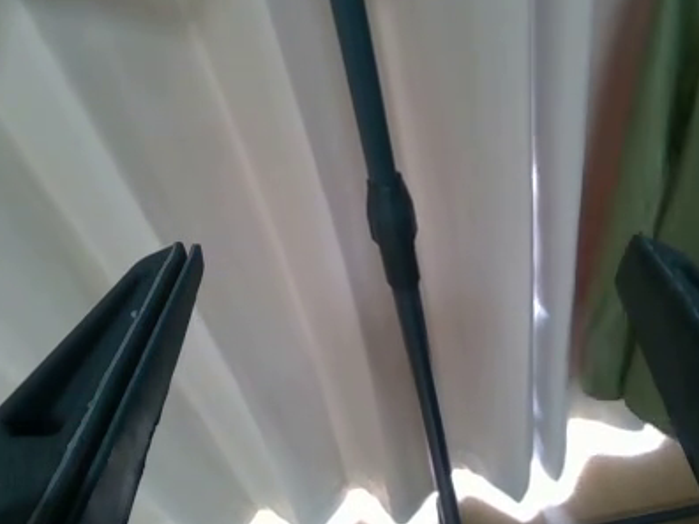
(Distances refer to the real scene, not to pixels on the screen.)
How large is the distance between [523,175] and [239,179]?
27.9 cm

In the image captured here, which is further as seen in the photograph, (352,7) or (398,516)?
(398,516)

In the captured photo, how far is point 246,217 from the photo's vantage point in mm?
614

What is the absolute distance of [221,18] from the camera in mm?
480

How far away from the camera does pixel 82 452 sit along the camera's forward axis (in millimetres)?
98

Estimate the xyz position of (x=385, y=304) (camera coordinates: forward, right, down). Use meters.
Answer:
(0.697, 0.042, 0.050)

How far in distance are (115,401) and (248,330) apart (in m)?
0.588

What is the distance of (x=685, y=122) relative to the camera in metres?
0.495

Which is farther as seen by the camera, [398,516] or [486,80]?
[398,516]

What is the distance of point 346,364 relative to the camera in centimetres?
76.4

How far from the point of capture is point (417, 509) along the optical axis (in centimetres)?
101.7

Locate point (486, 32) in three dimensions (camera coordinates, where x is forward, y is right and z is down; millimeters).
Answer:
(482, 112, -189)

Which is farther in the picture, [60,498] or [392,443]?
[392,443]

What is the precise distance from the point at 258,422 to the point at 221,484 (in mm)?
227

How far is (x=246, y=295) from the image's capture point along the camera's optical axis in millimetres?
664

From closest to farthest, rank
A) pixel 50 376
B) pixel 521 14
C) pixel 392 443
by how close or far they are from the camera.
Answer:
1. pixel 50 376
2. pixel 521 14
3. pixel 392 443

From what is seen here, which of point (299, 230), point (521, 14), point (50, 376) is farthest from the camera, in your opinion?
point (299, 230)

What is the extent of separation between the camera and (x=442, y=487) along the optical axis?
2.104ft

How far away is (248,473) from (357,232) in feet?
1.703

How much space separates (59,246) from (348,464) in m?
0.592

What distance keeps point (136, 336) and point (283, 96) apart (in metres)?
0.407

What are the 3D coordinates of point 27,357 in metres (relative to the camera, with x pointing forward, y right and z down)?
(0.652, -0.361, 0.107)

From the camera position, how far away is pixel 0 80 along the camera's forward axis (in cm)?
47.8
